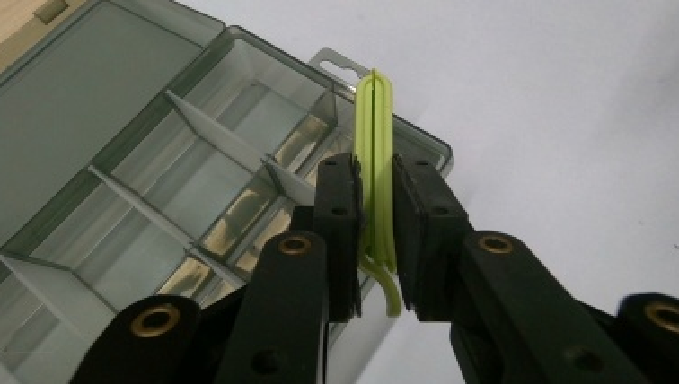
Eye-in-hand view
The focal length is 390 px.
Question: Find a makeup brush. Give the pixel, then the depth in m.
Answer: There isn't a makeup brush in this view.

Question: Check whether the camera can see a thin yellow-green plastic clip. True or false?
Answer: True

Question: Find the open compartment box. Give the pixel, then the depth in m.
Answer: (171, 176), 0.212 m

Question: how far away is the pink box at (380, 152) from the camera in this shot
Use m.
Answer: This image doesn't seem to have a pink box in it.

